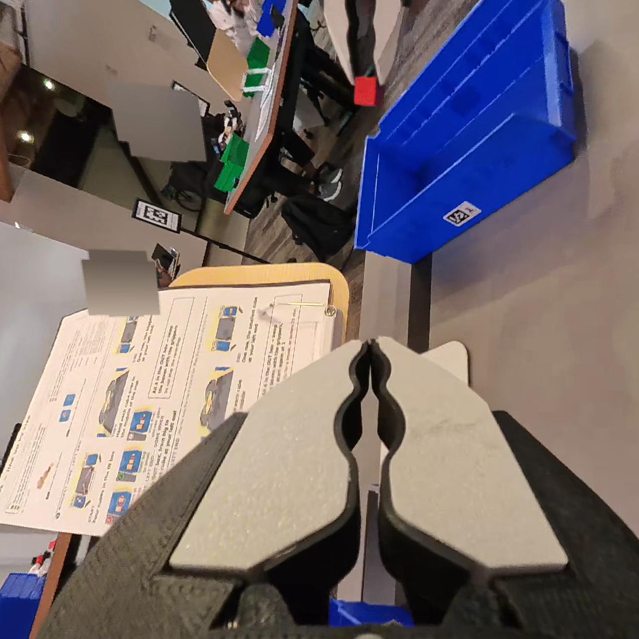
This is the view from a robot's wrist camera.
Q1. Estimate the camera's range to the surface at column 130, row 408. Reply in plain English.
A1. It's about 47.8 centimetres away.

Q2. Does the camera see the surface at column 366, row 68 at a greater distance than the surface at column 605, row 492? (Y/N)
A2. Y.

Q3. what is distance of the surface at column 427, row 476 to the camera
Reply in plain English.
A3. Maybe 7.2 centimetres.

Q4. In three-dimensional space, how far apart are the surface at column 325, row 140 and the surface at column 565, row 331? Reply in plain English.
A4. Around 376.5 centimetres.

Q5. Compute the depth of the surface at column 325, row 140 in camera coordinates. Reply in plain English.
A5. Estimated at 381.6 centimetres.

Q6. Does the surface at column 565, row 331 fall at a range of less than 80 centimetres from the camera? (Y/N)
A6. Y.

